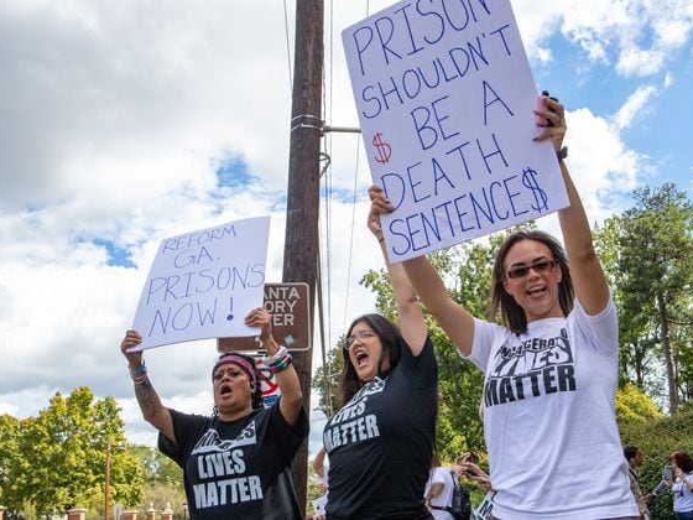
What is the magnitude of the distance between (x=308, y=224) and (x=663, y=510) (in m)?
11.0

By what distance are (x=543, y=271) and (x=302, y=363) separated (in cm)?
290

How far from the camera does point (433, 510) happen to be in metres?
4.86

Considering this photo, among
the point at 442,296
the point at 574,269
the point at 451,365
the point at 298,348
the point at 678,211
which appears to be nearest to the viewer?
the point at 574,269

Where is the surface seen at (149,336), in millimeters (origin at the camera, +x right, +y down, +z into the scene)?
(-1083, 418, 3740)

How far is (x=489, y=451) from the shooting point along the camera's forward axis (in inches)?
87.9

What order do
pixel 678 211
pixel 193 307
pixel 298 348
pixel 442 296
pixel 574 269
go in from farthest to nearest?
pixel 678 211 → pixel 298 348 → pixel 193 307 → pixel 442 296 → pixel 574 269

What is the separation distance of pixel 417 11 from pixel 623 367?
43266 mm

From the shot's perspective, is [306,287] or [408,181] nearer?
[408,181]

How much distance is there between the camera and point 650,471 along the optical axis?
576 inches

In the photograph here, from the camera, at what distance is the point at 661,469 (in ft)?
46.9

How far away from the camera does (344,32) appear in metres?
2.93

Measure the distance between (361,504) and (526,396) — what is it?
0.95m

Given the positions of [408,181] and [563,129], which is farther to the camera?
[408,181]

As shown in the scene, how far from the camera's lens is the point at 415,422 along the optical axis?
285 centimetres

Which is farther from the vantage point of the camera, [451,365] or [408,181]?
[451,365]

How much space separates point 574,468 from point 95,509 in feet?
164

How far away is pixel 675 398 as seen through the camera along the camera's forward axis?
1315 inches

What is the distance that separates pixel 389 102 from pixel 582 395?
4.54 ft

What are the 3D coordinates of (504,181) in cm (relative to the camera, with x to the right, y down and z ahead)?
(55, -27, 236)

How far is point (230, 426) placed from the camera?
3377 mm

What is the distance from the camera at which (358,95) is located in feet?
9.28

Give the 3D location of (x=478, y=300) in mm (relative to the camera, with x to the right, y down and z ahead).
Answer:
(5086, 1552, 26313)
